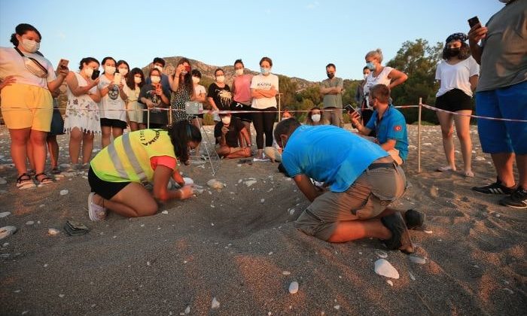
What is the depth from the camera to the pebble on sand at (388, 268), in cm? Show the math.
Edges: (374, 266), (399, 274)
Real size across the view ~ 17.4 cm
Size in pixels = sqrt((399 - 374)**2 + (274 - 266)**2) = 26 px
Focal length ~ 290 px
Distance = focal length * real size / size in pixels = 290 * 17.4 / 26 = 194.1 cm
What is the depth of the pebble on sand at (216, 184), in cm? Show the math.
Edges: (207, 181), (223, 187)
Real size across the view ~ 24.9 cm
Size in pixels = sqrt((223 - 207)**2 + (187 - 181)**2) = 17 px
Distance = focal length * real size / size in pixels = 290 * 24.9 / 17 = 424.8 cm
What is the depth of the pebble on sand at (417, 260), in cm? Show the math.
Edges: (408, 256), (426, 262)
Real size across the view ~ 12.8 cm
Size in pixels = sqrt((426 - 408)**2 + (262 - 256)**2) = 19 px
Distance = focal length * real size / size in pixels = 290 * 12.8 / 19 = 195.4 cm
